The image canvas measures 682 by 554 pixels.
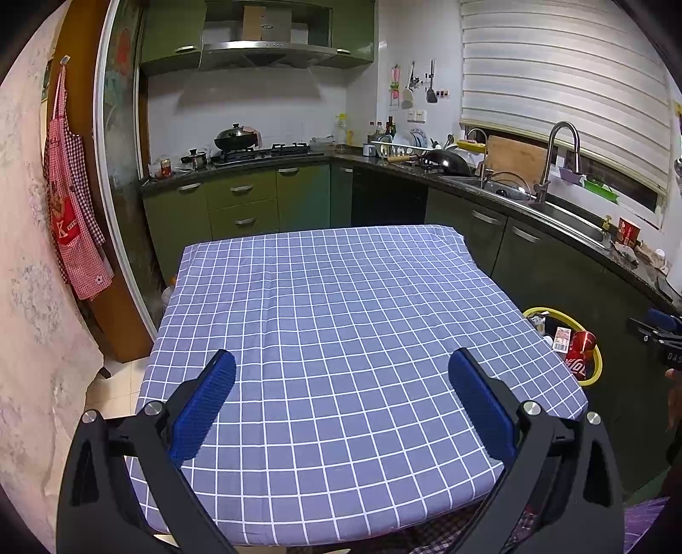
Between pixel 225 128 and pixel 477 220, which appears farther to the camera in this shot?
pixel 225 128

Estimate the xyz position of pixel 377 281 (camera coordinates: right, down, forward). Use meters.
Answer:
(0.068, 0.001, 0.467)

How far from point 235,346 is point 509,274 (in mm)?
935

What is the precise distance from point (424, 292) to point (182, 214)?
149.0 centimetres

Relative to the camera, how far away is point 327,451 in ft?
0.700

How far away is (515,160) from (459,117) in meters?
0.522

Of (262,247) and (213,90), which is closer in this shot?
(262,247)

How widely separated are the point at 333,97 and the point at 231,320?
7.549 feet

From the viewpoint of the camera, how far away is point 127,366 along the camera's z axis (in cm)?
103.9

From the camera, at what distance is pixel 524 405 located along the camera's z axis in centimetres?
6.2

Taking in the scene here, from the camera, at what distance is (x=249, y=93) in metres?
1.574

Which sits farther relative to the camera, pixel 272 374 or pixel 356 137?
pixel 356 137

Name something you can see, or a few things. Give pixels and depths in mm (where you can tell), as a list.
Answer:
- bin [595,379]
- red checked apron [72,213]
- blue checked tablecloth [341,299]: 423 mm
- wok [236,138]: 1457 mm

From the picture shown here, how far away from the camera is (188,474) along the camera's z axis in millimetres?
169

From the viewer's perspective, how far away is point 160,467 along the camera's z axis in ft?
0.135

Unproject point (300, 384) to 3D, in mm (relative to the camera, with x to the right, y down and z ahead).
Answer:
(-44, 118, 283)

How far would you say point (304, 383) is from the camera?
0.283m

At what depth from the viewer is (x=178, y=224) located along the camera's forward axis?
1364 mm
